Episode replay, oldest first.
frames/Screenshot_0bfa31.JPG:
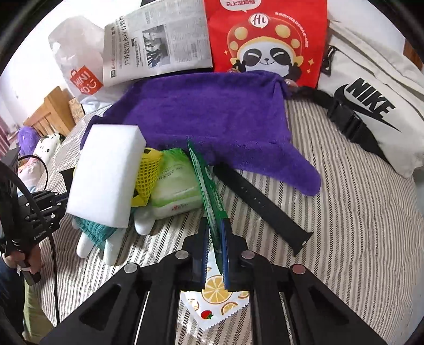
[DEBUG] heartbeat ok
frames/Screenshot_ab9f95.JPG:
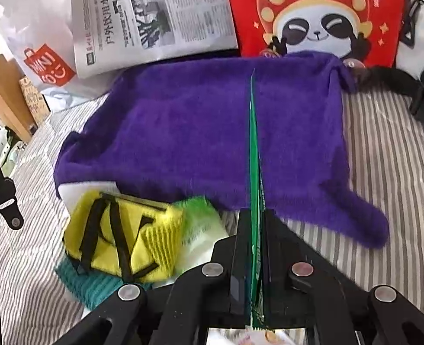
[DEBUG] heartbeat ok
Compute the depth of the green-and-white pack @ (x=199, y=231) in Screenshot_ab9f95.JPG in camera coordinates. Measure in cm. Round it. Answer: Around 22 cm.
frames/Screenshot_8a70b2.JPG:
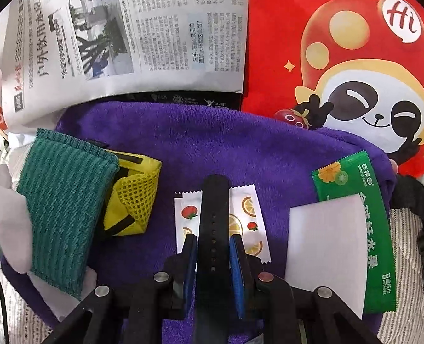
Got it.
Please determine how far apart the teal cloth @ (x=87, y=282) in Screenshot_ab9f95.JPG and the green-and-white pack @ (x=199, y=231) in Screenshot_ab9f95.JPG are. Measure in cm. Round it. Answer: About 11 cm apart.
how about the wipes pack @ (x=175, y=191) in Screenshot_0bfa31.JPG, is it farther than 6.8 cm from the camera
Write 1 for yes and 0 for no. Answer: 1
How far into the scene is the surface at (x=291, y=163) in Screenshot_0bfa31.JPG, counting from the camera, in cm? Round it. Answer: It's roughly 16 cm from the lens.
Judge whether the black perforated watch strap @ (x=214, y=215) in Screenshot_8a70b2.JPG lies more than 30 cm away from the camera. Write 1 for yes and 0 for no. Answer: 0
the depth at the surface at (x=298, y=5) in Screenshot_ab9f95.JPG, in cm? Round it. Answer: About 27 cm.
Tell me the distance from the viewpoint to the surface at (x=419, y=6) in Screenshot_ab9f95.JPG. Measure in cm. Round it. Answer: Somewhere near 20 cm.
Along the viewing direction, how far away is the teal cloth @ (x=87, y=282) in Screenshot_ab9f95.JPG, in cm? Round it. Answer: It's about 20 cm away.
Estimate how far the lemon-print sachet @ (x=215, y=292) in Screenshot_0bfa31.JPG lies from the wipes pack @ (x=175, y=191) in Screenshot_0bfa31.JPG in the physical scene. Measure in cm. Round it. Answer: Around 10 cm, point to point.
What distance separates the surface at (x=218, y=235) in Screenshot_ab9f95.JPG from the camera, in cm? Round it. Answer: The surface at (x=218, y=235) in Screenshot_ab9f95.JPG sits about 21 cm away.
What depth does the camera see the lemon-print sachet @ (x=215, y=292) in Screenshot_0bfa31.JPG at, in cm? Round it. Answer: Close to 12 cm.
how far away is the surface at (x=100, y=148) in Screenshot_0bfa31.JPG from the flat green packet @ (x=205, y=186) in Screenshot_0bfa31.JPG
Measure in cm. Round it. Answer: About 10 cm, straight-line.
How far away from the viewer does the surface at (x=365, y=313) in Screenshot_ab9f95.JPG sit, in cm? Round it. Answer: The surface at (x=365, y=313) in Screenshot_ab9f95.JPG sits about 6 cm away.
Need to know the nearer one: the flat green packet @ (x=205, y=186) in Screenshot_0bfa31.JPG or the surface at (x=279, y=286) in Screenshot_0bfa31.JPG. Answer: Looks like the surface at (x=279, y=286) in Screenshot_0bfa31.JPG.
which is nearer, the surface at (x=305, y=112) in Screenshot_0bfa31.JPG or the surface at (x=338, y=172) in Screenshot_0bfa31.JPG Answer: The surface at (x=338, y=172) in Screenshot_0bfa31.JPG, by the look of it.
